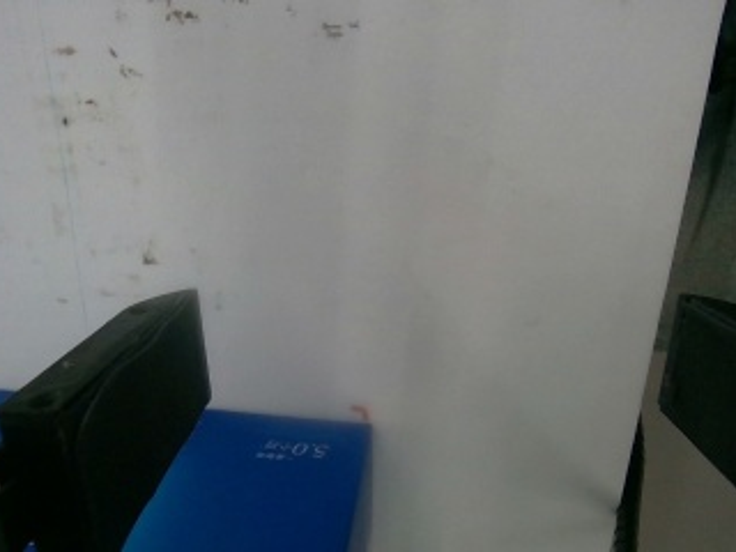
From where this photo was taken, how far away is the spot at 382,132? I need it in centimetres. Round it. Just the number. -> 23
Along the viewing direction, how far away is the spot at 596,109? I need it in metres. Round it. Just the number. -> 0.22
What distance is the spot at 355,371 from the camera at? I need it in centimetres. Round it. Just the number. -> 26
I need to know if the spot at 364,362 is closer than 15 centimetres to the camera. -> no
